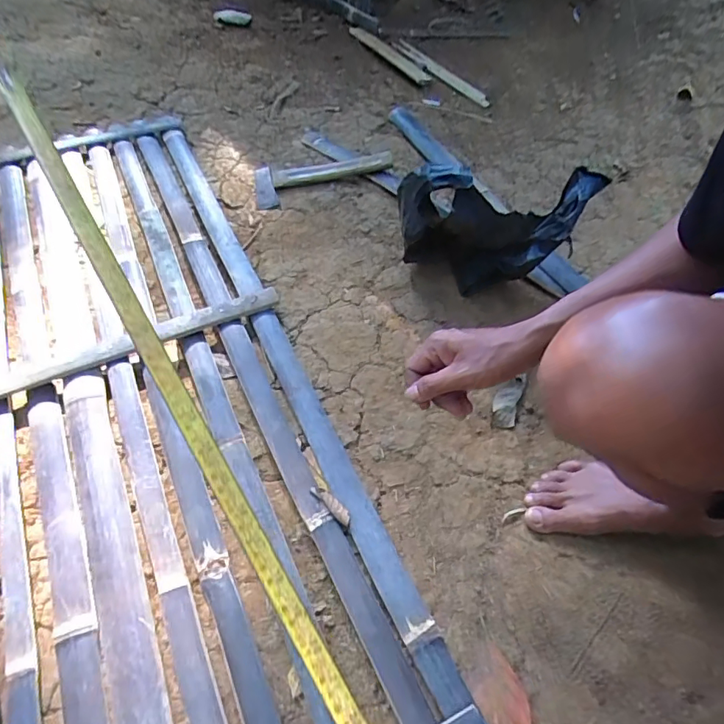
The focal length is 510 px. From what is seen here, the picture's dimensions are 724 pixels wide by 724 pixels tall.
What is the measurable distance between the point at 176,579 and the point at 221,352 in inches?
12.99

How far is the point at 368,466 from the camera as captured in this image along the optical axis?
0.673 meters

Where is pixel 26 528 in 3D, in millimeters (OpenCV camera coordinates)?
(-411, 204, 629)

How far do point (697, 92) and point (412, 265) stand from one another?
31.87 inches

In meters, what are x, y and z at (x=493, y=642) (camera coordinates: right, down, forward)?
(0.141, 0.302, 0.553)

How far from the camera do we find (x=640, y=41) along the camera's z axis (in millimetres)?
1221

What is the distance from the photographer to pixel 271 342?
77.2 cm

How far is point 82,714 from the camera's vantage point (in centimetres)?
51.5

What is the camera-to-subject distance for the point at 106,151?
1055 millimetres

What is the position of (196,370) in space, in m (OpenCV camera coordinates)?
(-0.241, 0.012, 0.747)

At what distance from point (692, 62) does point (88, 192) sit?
135.3cm

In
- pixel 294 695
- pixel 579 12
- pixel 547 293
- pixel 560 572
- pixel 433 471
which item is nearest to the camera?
pixel 294 695

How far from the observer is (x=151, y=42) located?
1356mm

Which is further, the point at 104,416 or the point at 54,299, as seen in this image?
the point at 54,299

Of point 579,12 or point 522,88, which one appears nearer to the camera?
point 522,88

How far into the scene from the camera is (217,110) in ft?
3.703

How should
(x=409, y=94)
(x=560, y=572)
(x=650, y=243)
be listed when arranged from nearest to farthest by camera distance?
(x=650, y=243)
(x=560, y=572)
(x=409, y=94)

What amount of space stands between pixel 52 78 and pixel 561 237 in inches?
49.83

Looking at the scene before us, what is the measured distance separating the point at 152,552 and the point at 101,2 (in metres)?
1.619

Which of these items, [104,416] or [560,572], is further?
[104,416]

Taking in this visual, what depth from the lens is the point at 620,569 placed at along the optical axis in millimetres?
589

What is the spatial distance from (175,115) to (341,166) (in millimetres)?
440

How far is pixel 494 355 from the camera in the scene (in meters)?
0.463
